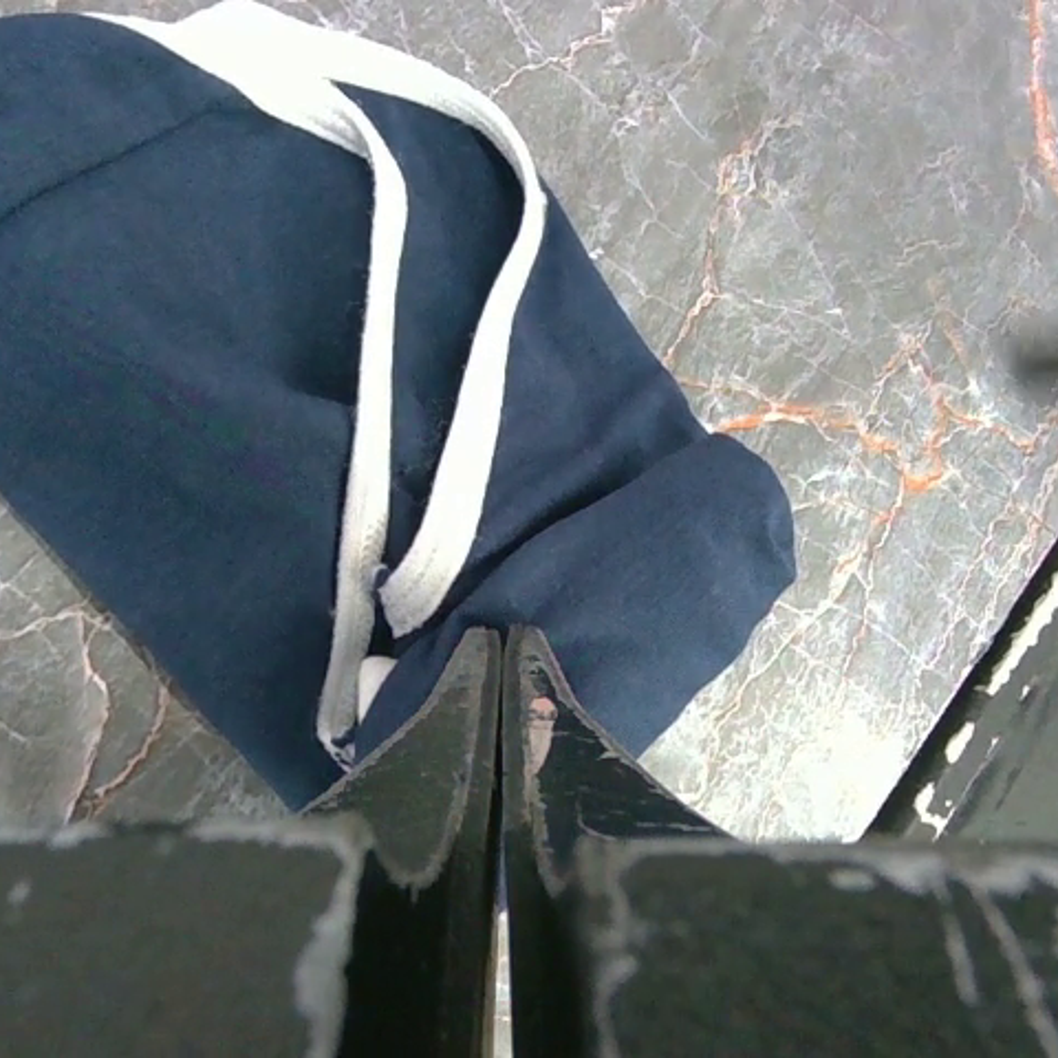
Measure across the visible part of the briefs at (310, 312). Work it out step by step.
Real size ≈ 10.4 cm
Opposite edges: (49, 545), (514, 132)
Size in the image = √((514 − 49)² + (545 − 132)²) = 622 px
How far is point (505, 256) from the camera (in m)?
0.17
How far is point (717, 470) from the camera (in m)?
0.17
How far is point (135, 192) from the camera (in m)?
0.14
